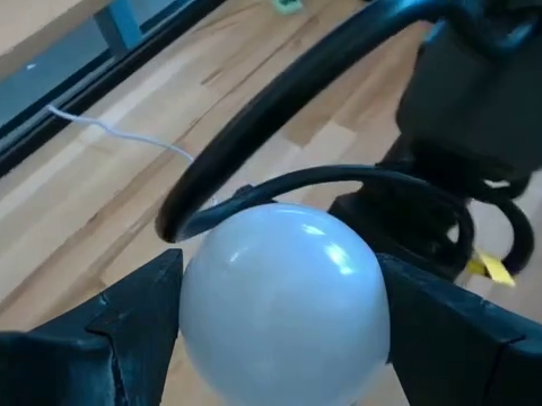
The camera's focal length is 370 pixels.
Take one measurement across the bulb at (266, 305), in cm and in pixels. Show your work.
Actual size ~ 5.2 cm
Edge pixels: (181, 305), (386, 305)
Apparent size = 386 - 181 = 205 px
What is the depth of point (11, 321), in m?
0.351
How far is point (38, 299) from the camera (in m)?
0.360
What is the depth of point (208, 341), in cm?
8.8
